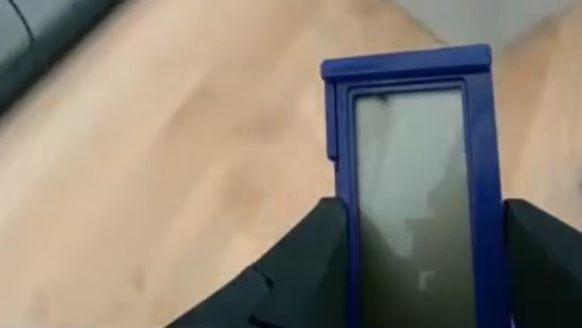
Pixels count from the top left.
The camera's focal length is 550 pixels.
What is the depth value of the point at 238,236 (millimetres)? Just the number.
Answer: 337
is the point at 465,98 more distant from the lens than the point at 115,246
Answer: No.
Between the point at 572,22 and the point at 238,236, what's the distance (millimetres)? Just the number.
Answer: 300
Which is more close to camera, the point at 211,63 or the point at 486,26?
Answer: point at 486,26
